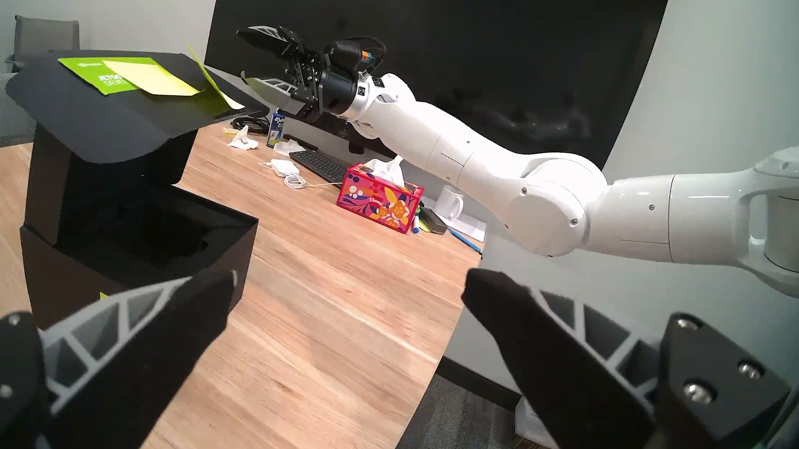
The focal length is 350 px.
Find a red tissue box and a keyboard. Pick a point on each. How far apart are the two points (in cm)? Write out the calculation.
Red tissue box: at (378, 199), depth ≈ 101.1 cm
Keyboard: at (319, 167), depth ≈ 131.0 cm
Gap in the image plane ≈ 22.7 cm
Depth gap = 131.0 − 101.1 = 29.9 cm
Total distance = √(gap in the image plane² + depth gap²) = √(22.7² + 29.9²) = 37.5 cm
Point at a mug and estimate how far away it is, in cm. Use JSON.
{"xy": [451, 201], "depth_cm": 120.3}
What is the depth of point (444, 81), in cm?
115.2
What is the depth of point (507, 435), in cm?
127.7
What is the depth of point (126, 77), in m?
0.308
